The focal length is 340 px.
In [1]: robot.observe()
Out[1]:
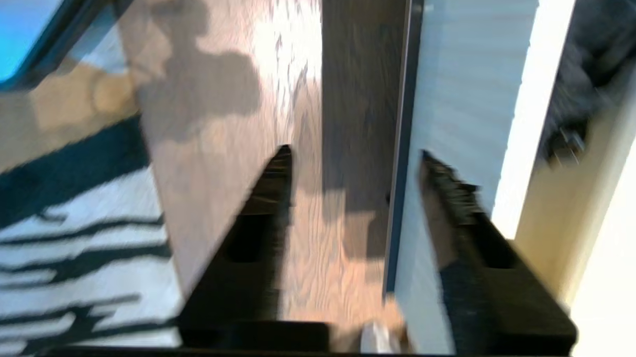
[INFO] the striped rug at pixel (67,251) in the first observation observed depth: 617 millimetres.
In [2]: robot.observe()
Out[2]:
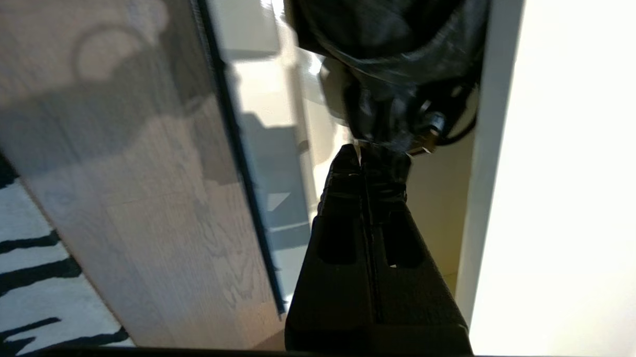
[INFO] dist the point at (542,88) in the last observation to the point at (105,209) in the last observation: 614 millimetres.
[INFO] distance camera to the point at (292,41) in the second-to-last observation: 557 millimetres.
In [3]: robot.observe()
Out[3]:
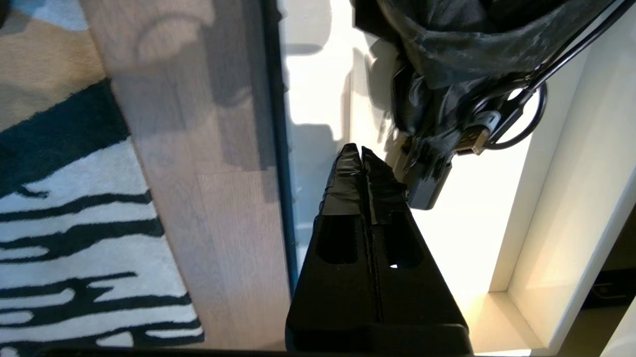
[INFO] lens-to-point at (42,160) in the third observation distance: 530 millimetres.
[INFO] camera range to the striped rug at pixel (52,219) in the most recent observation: 580 millimetres.
